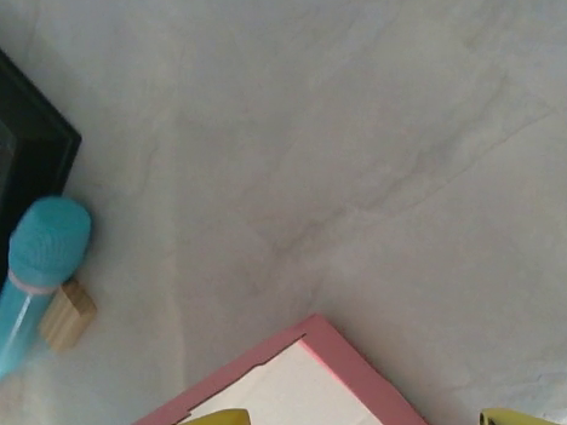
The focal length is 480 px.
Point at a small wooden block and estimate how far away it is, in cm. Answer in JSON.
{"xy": [72, 310], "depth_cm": 36.1}
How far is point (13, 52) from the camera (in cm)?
34.0
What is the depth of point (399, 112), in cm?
22.8
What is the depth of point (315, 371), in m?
0.289
